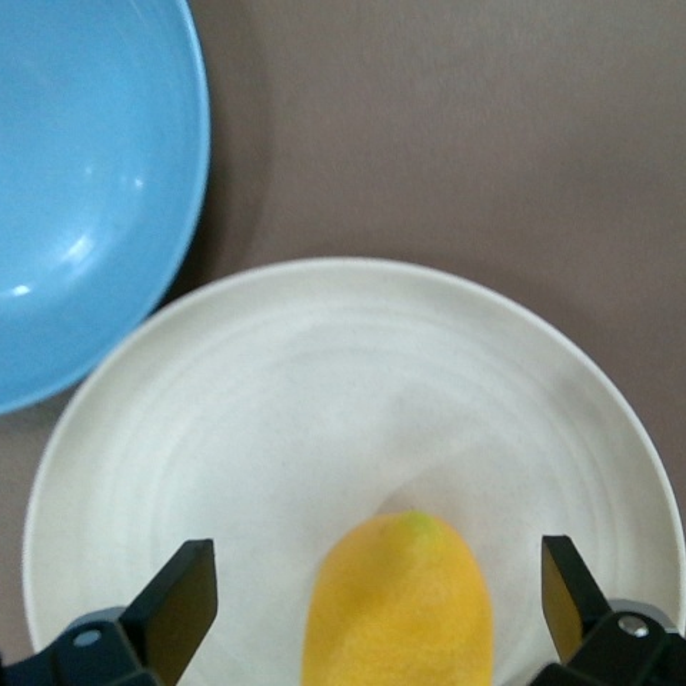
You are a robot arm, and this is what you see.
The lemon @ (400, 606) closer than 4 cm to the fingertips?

yep

